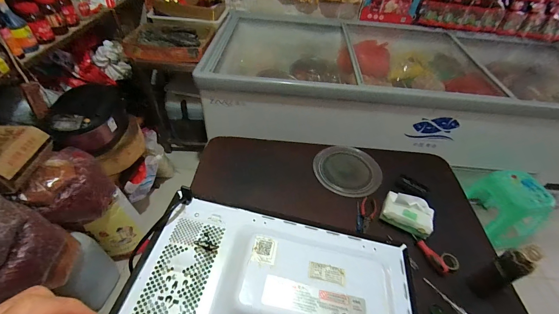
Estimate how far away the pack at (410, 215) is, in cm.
80.6
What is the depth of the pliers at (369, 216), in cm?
84.2
